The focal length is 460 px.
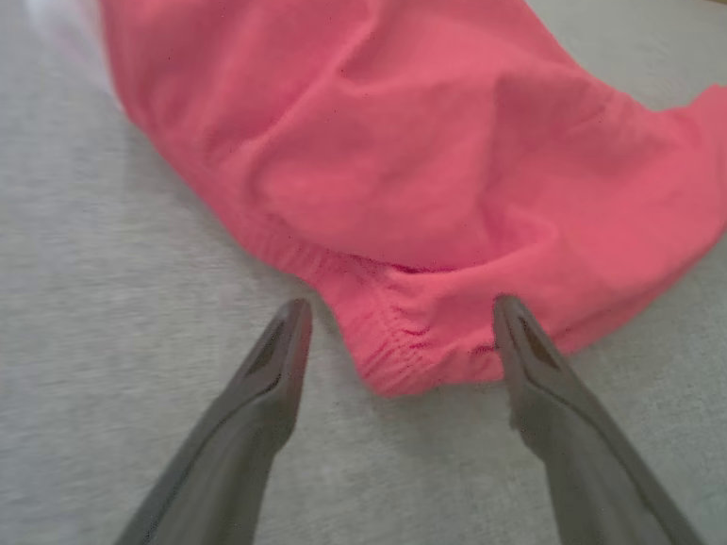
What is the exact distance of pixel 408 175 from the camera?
4.77 inches

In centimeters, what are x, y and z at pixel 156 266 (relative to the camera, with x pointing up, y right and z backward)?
(0.2, -6.5, -14.9)

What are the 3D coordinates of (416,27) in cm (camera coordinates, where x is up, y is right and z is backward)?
(7.3, 1.6, -13.5)

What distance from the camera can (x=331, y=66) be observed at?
0.385 feet

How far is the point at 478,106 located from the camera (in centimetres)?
12.5

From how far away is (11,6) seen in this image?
206 millimetres

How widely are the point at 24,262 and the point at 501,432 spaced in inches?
6.09

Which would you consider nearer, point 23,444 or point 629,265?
point 23,444

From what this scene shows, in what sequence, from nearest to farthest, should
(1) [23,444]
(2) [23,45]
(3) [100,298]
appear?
(1) [23,444], (3) [100,298], (2) [23,45]

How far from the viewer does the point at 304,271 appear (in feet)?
0.457

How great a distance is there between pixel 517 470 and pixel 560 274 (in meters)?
0.065

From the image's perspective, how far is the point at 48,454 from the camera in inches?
4.71

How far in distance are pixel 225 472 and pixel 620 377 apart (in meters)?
0.151

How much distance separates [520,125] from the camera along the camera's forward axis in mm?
145

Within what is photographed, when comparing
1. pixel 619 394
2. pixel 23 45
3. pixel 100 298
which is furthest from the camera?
pixel 23 45

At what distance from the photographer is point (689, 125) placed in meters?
0.198

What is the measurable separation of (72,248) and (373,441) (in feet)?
0.359

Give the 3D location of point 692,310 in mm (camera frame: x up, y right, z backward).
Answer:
(-17, 143, -186)

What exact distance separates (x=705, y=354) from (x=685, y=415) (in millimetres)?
32

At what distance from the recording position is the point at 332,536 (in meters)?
0.124

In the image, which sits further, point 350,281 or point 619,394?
point 619,394

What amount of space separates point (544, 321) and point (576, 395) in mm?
51

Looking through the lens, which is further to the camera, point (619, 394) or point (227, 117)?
point (619, 394)
